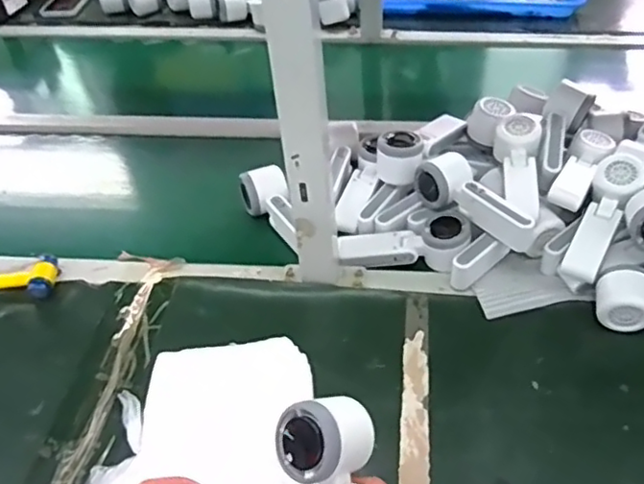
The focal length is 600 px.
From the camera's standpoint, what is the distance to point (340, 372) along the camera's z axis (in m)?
0.614

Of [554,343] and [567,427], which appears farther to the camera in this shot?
[554,343]

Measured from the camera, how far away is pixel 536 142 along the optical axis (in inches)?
29.40

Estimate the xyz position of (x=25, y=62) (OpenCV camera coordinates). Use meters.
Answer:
(-0.636, -0.382, 1.391)

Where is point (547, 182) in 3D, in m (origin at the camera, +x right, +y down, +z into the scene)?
(0.275, -0.071, 0.711)

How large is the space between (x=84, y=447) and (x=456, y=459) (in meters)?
0.352

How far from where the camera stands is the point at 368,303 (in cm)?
67.5

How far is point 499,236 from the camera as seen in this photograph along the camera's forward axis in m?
0.693

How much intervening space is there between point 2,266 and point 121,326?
0.697ft

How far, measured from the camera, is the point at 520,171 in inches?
28.72

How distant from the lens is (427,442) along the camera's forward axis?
550 mm

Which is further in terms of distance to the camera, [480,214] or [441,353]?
[480,214]

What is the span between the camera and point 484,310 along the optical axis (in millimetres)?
659

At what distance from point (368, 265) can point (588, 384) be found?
28.6 centimetres

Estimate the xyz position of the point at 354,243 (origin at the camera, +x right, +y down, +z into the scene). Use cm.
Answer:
(4.2, 0.3, 74.3)

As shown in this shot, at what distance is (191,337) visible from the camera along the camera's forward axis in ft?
2.171

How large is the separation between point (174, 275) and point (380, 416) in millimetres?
318

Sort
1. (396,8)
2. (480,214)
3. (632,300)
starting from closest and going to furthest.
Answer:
(632,300), (480,214), (396,8)

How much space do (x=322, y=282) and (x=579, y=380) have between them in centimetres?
30.2

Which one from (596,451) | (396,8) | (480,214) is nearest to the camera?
(596,451)

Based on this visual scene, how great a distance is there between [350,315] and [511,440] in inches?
8.54

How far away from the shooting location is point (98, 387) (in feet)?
2.051

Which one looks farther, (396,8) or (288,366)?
(396,8)
